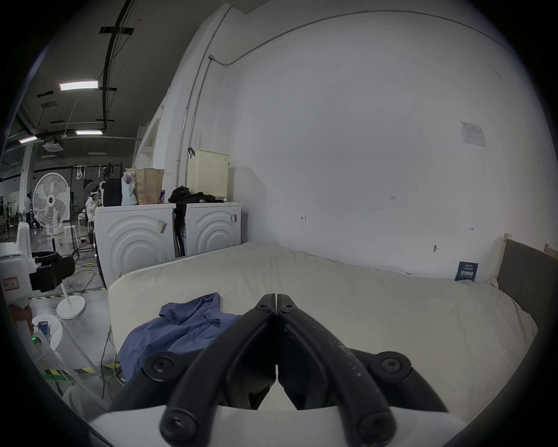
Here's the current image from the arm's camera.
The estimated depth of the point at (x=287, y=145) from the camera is 52.1in.
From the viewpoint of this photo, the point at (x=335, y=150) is 42.7in away.
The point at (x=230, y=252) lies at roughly 42.6in from the camera.
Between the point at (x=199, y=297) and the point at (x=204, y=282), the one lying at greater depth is the point at (x=204, y=282).
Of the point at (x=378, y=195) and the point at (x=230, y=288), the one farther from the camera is the point at (x=378, y=195).
